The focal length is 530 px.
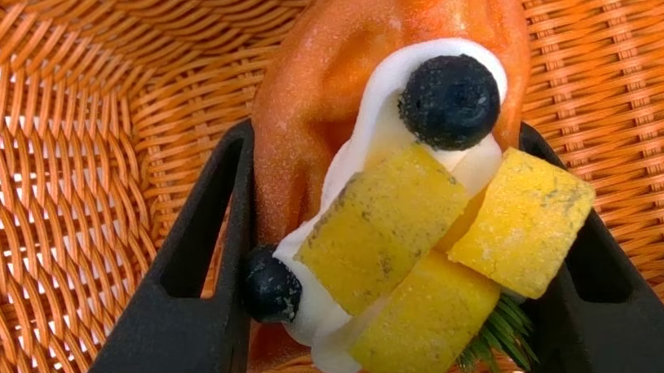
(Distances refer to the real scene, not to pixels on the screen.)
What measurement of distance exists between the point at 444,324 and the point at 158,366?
43mm

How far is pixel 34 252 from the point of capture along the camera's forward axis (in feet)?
0.615

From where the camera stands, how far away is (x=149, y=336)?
0.263 ft

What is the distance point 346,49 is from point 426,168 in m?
0.037

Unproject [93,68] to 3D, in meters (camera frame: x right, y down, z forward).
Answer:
(-0.098, -0.049, 0.213)

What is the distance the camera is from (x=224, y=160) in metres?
0.121

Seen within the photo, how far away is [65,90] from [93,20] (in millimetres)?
32

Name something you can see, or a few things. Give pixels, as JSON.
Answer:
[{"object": "pastry", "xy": [405, 129]}]

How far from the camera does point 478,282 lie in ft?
0.275

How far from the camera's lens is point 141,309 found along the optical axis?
3.33 inches

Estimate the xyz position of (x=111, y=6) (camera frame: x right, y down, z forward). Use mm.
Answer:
(-81, -66, 189)

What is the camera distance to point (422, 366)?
0.085 metres

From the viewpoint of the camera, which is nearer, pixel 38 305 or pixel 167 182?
pixel 38 305

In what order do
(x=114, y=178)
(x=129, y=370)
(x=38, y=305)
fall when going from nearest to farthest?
(x=129, y=370)
(x=38, y=305)
(x=114, y=178)

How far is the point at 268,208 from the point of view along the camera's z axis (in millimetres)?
113

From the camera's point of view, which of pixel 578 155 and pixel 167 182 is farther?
pixel 167 182

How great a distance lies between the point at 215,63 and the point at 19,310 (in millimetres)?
119

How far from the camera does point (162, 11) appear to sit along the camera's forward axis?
0.197 m
